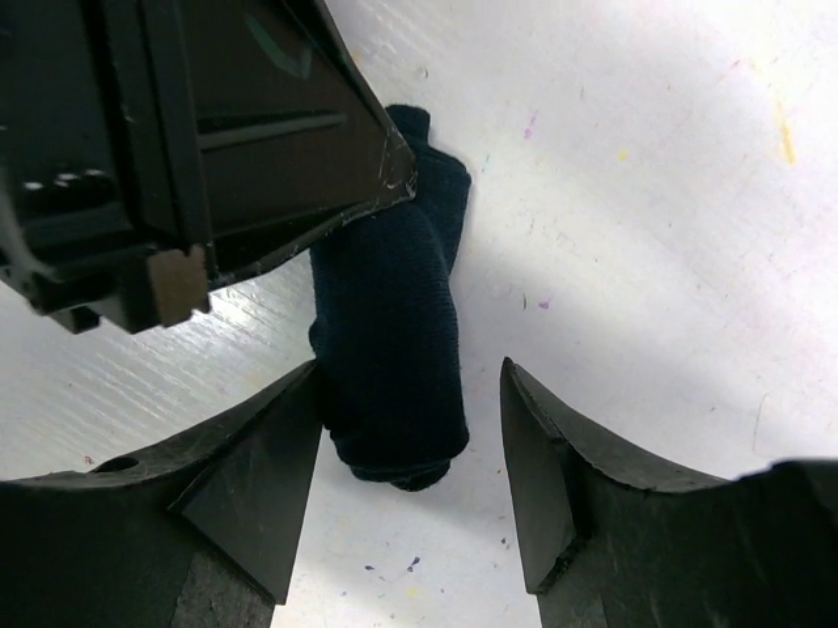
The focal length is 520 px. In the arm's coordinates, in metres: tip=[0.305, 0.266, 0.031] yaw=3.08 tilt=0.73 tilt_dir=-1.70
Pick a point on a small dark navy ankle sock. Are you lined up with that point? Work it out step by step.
Small dark navy ankle sock: pixel (382, 334)
Going straight down, the gripper lands at: (411, 375)
Error right in the picture ~ -0.007 m
Error up in the picture ~ 0.014 m
Picture right, in the arm's axes = (cos(yaw), sin(yaw)) = (cos(3.08), sin(3.08)) = (-0.998, 0.062)
Picture up, in the arm's axes = (-sin(yaw), cos(yaw)) = (-0.062, -0.998)
Move = error right * picture right + error up * picture up = -0.007 * (-0.998, 0.062) + 0.014 * (-0.062, -0.998) = (0.006, -0.014) m
Target = tip + move = (0.305, 0.266) + (0.006, -0.014) = (0.311, 0.252) m
Distance to move = sqrt(0.006**2 + (-0.014)**2) = 0.015 m
Lined up (within 0.02 m)? 0.015 < 0.02, so yes
